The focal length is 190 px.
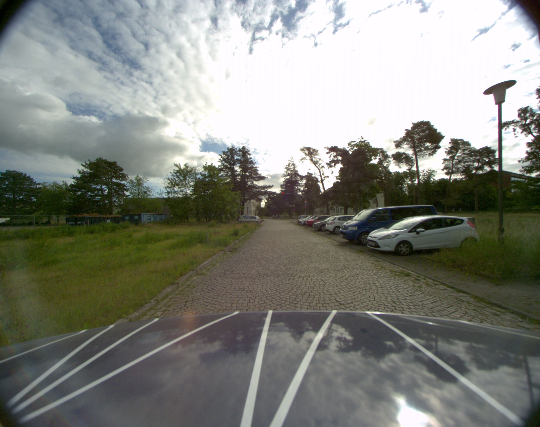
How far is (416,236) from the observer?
7.06 meters

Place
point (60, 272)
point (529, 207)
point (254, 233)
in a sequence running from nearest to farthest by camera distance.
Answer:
point (60, 272) < point (254, 233) < point (529, 207)

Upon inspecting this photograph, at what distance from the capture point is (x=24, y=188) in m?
55.8

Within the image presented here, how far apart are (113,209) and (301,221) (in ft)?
177

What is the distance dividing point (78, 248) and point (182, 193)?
83.5 ft

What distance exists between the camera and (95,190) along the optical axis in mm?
49871

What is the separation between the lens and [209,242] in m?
10.1

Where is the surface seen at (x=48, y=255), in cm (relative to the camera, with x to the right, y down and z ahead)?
(-899, 162, 766)

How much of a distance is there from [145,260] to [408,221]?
10.6 meters

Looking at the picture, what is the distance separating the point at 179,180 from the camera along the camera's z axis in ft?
109

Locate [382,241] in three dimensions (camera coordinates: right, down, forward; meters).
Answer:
(4.36, 1.02, 7.42)

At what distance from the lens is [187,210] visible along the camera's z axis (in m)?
29.4

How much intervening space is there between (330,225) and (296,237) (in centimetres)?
331

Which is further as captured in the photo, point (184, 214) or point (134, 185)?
point (134, 185)

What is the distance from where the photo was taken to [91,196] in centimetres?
5233

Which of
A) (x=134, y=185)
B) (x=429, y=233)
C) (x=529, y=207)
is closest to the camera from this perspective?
(x=429, y=233)

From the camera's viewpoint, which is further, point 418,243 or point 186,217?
point 186,217

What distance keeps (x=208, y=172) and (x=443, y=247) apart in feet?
106

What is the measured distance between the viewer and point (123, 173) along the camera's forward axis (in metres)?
60.3

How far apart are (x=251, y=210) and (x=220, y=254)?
213 feet

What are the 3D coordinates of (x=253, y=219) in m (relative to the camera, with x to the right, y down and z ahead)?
(-3.13, 0.58, 32.74)

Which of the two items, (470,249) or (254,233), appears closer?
(470,249)

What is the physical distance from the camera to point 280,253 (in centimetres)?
843
